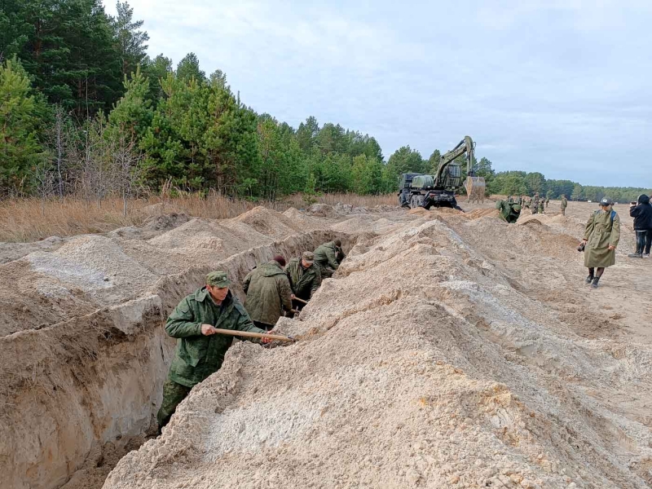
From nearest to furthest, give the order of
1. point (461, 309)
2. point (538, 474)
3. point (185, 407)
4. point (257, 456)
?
point (538, 474) → point (257, 456) → point (185, 407) → point (461, 309)

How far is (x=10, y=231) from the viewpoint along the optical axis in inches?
357

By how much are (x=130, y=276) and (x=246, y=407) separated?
14.7 ft

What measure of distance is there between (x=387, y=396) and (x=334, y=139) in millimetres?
63635

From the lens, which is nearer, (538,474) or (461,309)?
(538,474)

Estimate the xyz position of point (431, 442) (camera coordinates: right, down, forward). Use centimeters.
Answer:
(51, 96, 226)

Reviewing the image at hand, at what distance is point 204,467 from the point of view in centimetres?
267

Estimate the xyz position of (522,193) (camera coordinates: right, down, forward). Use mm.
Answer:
(26425, -6867, 63062)

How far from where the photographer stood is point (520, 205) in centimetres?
1831

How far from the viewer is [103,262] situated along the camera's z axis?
274 inches

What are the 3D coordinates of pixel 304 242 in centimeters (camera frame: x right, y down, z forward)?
(-60, -6, 1300)

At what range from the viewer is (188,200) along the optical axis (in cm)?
1549

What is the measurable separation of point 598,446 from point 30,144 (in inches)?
634

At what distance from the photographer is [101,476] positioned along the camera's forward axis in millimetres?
4293

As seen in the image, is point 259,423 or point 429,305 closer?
point 259,423

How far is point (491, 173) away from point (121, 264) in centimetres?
7860

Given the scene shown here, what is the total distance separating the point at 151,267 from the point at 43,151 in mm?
10533

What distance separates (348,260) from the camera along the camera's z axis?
984 cm

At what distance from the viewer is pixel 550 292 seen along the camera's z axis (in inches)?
339

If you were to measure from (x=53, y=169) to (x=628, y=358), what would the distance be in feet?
55.0

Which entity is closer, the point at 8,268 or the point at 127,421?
the point at 127,421

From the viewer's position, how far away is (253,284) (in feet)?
21.3

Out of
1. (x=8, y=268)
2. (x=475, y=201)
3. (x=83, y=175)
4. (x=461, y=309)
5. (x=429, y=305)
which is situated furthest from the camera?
(x=475, y=201)
